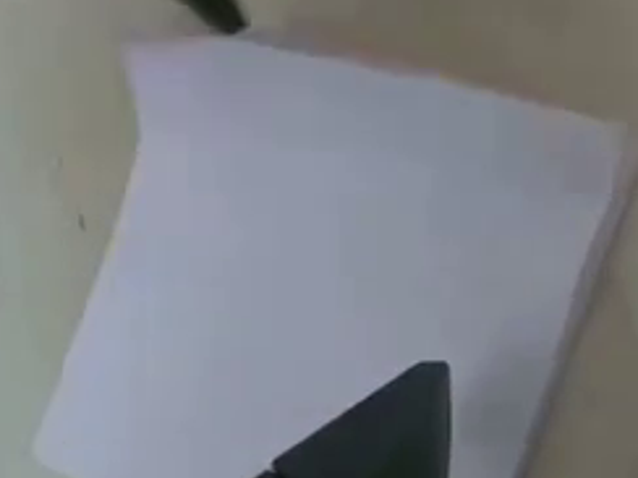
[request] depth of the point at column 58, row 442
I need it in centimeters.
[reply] 15.4
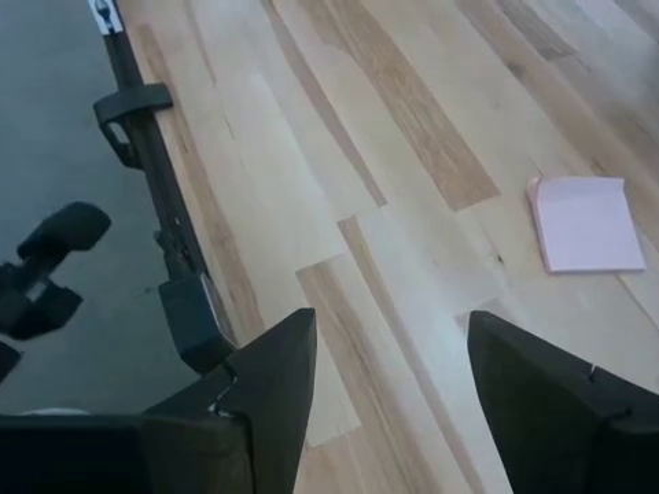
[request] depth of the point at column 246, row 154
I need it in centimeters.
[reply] 36.4
